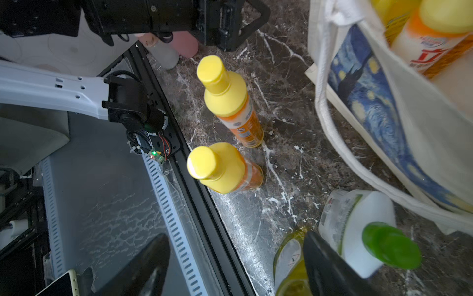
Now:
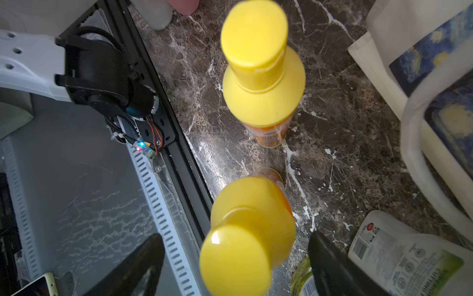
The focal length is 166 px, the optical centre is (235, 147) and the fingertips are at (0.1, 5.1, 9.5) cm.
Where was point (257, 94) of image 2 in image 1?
[218, 96]
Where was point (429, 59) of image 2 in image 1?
[337, 75]
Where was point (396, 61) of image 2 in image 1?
[328, 78]
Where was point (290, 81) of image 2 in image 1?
[235, 87]
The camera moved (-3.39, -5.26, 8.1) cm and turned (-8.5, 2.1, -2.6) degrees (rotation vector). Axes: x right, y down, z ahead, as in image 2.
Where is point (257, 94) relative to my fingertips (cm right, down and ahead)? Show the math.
In image 1: (218, 96)
Lens distortion: small
Without the rotation = (218, 96) rotated by (8.5, -2.1, 2.6) degrees = (214, 66)
Parallax in x = 214 - 257 = -43 px
Pixels from centre = 214 - 235 = -21 px
Depth = (focal length * move right - pixels from centre * move ahead) / parallax = (166 * (-3.39) - (-21) * 8.1) / (-43) = (-562.74 - (-170.1)) / (-43) = -392.64 / (-43) = 9.1 cm
Right of the camera: about 1.2 cm
Down from the camera: about -2.7 cm
From the fingertips = (right, down, depth) - fingertips = (1.2, -2.7, 9.1) - (0.1, 5.1, 9.5) = (1.1, -7.8, -0.4) cm
Would the fingertips close on that exact spot? no
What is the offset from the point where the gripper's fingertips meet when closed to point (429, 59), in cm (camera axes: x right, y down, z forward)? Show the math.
In image 1: (337, 75)
Lens distortion: small
Without the rotation = (337, 75) rotated by (8.5, -2.1, 2.6) degrees = (340, 51)
Parallax in x = 340 - 429 = -89 px
Pixels from centre = 340 - 235 = 105 px
Depth = (focal length * move right - pixels from centre * move ahead) / parallax = (166 * (-3.39) - 105 * 8.1) / (-89) = (-562.74 - 850.5) / (-89) = -1413.24 / (-89) = 15.9 cm
Right of the camera: about 18.7 cm
Down from the camera: about -7.8 cm
From the fingertips = (right, down, depth) - fingertips = (18.7, -7.8, 15.9) - (0.1, 5.1, 9.5) = (18.6, -12.9, 6.4) cm
Would the fingertips close on that exact spot? no
